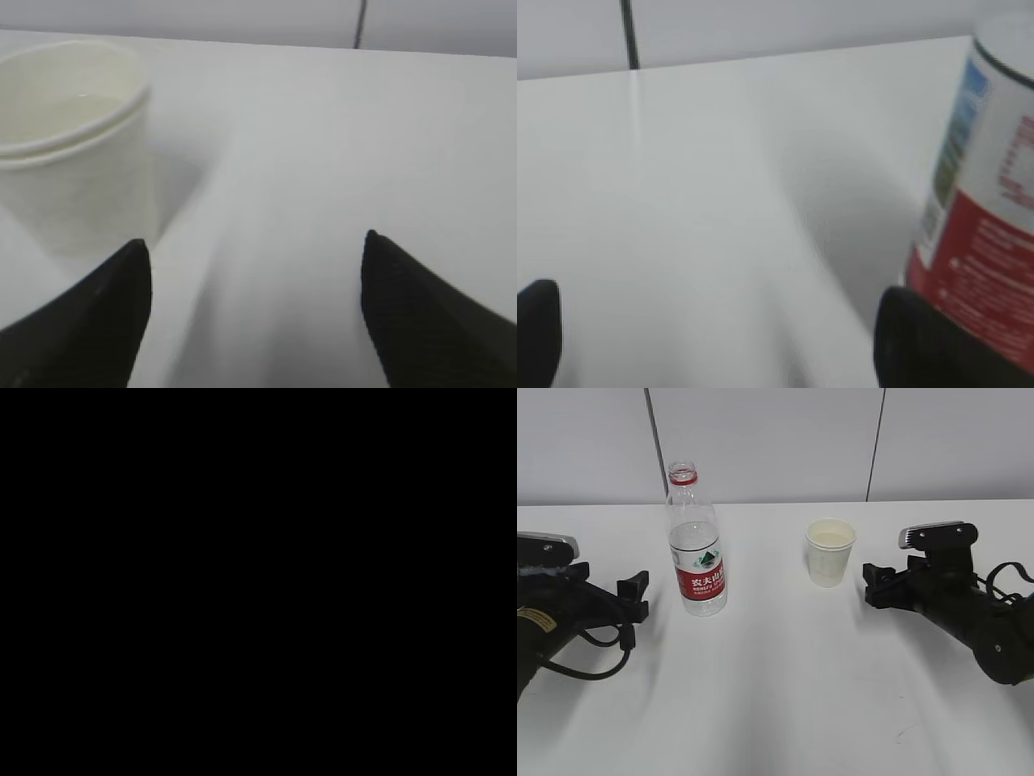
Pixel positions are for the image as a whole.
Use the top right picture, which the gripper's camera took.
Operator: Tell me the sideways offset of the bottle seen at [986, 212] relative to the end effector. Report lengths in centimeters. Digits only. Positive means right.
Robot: +6.6
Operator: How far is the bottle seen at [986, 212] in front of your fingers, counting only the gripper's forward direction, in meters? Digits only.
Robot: 0.015
